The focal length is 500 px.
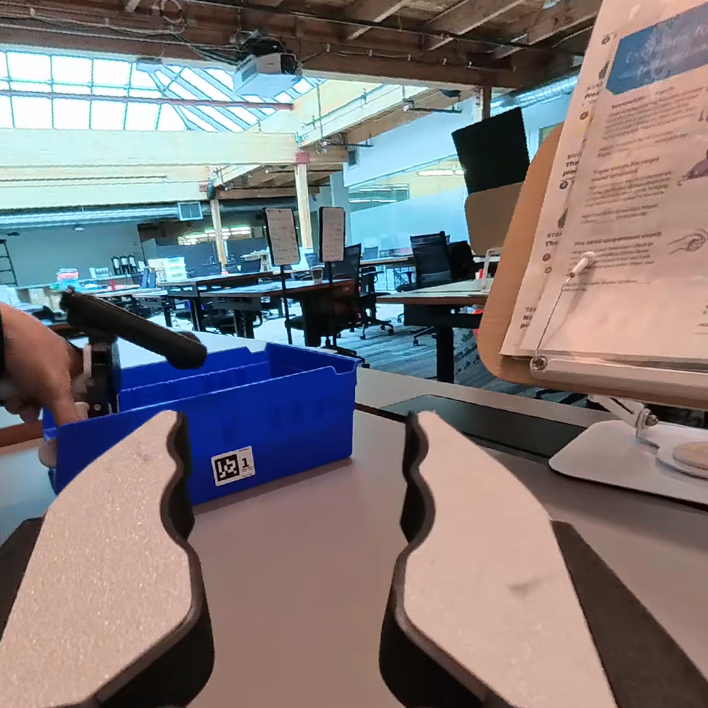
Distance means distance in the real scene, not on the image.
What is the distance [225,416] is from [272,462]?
7.3cm

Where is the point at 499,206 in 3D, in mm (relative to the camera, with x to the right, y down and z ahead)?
(513, -504, 2083)

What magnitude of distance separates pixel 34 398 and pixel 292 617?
11.40 inches

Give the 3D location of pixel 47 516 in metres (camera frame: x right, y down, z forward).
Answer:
(-0.055, 0.029, 0.080)

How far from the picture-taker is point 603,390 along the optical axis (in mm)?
396

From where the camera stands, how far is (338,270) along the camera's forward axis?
421.8cm

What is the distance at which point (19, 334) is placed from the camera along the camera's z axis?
1.273ft

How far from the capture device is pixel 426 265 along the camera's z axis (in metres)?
5.070

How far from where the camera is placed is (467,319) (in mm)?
2254

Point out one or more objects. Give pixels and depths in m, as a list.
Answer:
- bin (269,418): 0.457 m
- grey table (347,594): 0.295 m

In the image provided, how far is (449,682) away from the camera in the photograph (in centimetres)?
6.1

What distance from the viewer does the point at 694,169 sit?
41.1 cm

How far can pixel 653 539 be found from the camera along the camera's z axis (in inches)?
13.60
